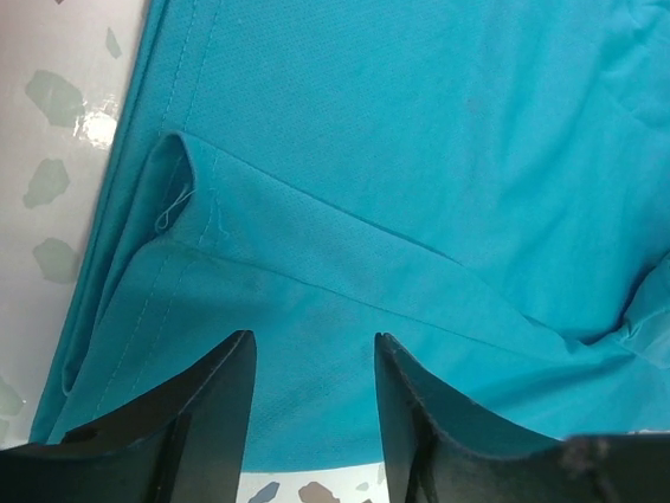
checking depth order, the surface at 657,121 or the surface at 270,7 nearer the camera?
The surface at 270,7 is in front.

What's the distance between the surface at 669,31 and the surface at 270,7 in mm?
It comes to 304mm.

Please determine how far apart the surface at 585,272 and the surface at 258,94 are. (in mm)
266mm

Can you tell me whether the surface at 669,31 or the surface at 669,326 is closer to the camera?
The surface at 669,31 sits closer.

